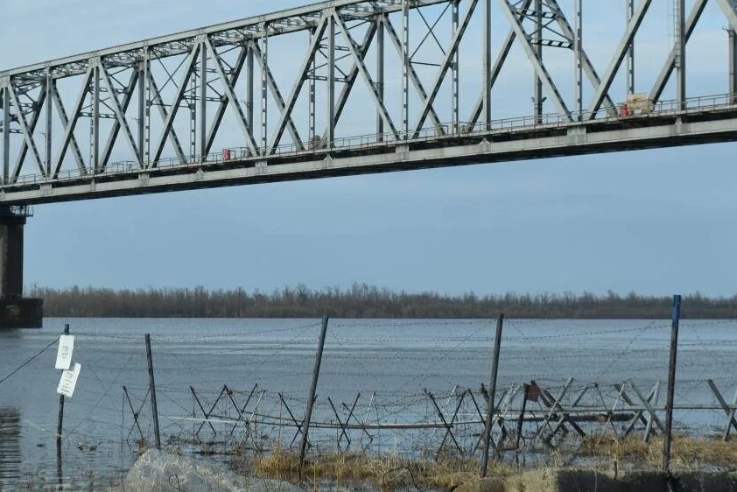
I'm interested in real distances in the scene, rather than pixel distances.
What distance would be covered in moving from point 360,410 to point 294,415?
1.65 meters

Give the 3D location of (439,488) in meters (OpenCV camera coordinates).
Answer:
(0.89, 3.03, 18.51)

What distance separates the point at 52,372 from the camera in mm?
53365

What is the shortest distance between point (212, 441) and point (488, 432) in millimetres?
8118

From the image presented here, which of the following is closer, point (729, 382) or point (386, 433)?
point (386, 433)

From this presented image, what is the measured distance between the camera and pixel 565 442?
25540mm

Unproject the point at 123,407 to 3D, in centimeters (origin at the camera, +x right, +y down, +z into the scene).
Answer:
(-587, 387, 3503)

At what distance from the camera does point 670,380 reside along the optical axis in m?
14.9

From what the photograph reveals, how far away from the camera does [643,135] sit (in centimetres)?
7313

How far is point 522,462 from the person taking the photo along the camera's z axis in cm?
2160

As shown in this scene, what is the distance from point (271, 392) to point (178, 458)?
75.3 ft

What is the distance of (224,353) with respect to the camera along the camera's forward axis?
247ft

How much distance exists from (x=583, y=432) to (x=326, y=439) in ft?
14.8

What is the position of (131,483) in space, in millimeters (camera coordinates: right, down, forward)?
(-2729, 2735, 16868)

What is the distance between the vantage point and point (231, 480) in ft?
54.6

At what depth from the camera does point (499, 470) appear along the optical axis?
19131 millimetres

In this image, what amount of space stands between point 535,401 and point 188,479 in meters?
10.8

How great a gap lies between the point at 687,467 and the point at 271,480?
250 inches

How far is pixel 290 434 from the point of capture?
28.0 metres
